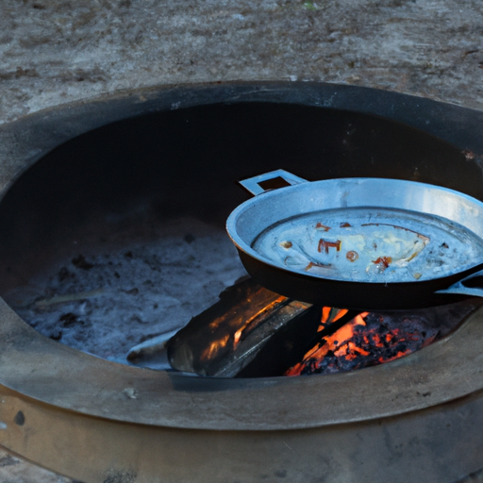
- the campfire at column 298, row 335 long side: 0.39 m
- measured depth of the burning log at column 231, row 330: 1.10 m
